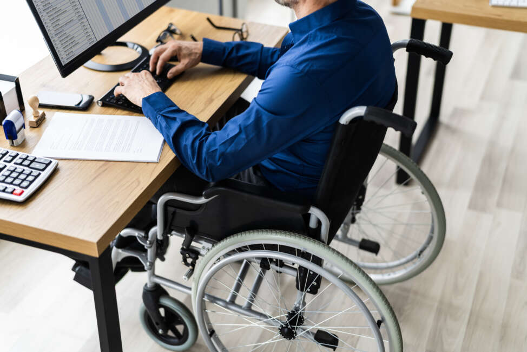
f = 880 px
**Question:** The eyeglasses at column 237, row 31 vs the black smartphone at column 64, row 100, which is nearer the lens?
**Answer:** black smartphone

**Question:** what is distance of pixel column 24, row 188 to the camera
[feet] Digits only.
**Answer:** 6

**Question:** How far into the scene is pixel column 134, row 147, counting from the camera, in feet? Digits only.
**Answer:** 7

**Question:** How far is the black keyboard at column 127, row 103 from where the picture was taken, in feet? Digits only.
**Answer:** 7

